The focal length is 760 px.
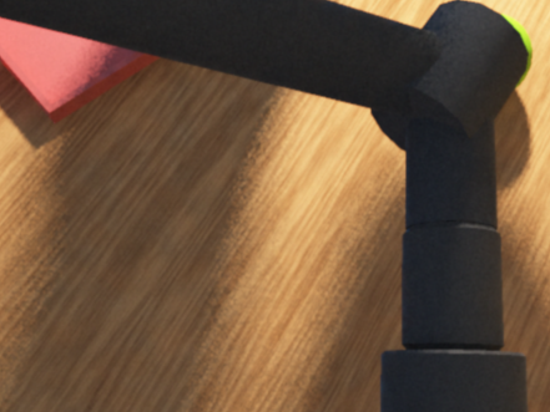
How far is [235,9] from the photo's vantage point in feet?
0.959

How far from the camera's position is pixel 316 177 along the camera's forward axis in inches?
22.90

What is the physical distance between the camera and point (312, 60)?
1.008 ft

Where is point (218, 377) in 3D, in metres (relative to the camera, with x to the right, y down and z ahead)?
(-0.037, 0.115, 0.520)

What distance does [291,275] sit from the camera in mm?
549

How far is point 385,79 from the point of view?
31.9 cm

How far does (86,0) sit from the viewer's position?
0.906 ft

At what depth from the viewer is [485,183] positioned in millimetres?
323

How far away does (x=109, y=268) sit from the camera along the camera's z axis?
1.809ft

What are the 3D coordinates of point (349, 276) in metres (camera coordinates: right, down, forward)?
(0.054, 0.051, 0.549)

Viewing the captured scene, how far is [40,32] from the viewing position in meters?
0.629

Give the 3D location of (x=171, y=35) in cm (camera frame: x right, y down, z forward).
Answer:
(-3.9, -6.4, 29.0)

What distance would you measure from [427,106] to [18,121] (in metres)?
0.377
